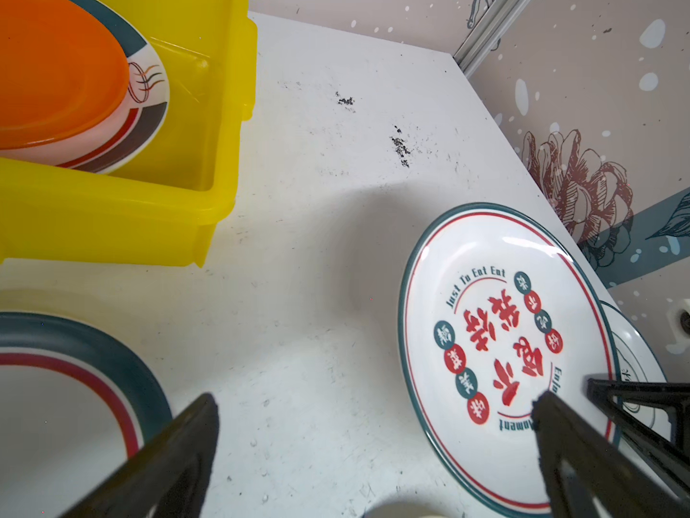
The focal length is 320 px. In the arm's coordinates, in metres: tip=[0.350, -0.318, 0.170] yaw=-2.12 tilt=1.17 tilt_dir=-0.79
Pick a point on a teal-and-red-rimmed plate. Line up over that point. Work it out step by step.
Teal-and-red-rimmed plate: pixel (15, 391)
Where the gripper would land: (250, 449)
Offset right in the picture ≈ -0.121 m
Offset up in the picture ≈ 0.021 m
Picture right, in the arm's axes = (cos(yaw), sin(yaw)) = (cos(-2.12), sin(-2.12)) = (-0.522, -0.853)
Picture up, in the arm's axes = (-sin(yaw), cos(yaw)) = (0.853, -0.522)
Move = offset right × picture right + offset up × picture up = -0.121 × (-0.522, -0.853) + 0.021 × (0.853, -0.522) = (0.081, 0.092) m
Target = tip + move = (0.350, -0.318) + (0.081, 0.092) = (0.431, -0.226) m
Distance to move = √(0.081² + 0.092²) = 0.123 m
Lined up before the move (within 0.02 m)? 0.123 ≥ 0.02, so no
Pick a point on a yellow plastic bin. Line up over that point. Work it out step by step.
Yellow plastic bin: pixel (65, 220)
Where the gripper would land: (250, 449)
Offset right in the picture ≈ -0.123 m
Offset up in the picture ≈ 0.086 m
Picture right, in the arm's axes = (cos(yaw), sin(yaw)) = (cos(-2.12), sin(-2.12)) = (-0.522, -0.853)
Picture up, in the arm's axes = (-sin(yaw), cos(yaw)) = (0.853, -0.522)
Move = offset right × picture right + offset up × picture up = -0.123 × (-0.522, -0.853) + 0.086 × (0.853, -0.522) = (0.138, 0.060) m
Target = tip + move = (0.350, -0.318) + (0.138, 0.060) = (0.488, -0.258) m
Distance to move = √(0.138² + 0.060²) = 0.150 m
Lined up before the move (within 0.02 m)? 0.150 ≥ 0.02, so no
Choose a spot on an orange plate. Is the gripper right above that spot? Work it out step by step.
Orange plate: pixel (15, 67)
Where the gripper would land: (250, 449)
Offset right in the picture ≈ -0.201 m
Offset up in the picture ≈ 0.194 m
Picture right, in the arm's axes = (cos(yaw), sin(yaw)) = (cos(-2.12), sin(-2.12)) = (-0.522, -0.853)
Picture up, in the arm's axes = (-sin(yaw), cos(yaw)) = (0.853, -0.522)
Move = offset right × picture right + offset up × picture up = -0.201 × (-0.522, -0.853) + 0.194 × (0.853, -0.522) = (0.270, 0.070) m
Target = tip + move = (0.350, -0.318) + (0.270, 0.070) = (0.620, -0.248) m
Distance to move = √(0.270² + 0.070²) = 0.279 m
Lined up (within 0.02 m)? 0.279 ≥ 0.02, so no
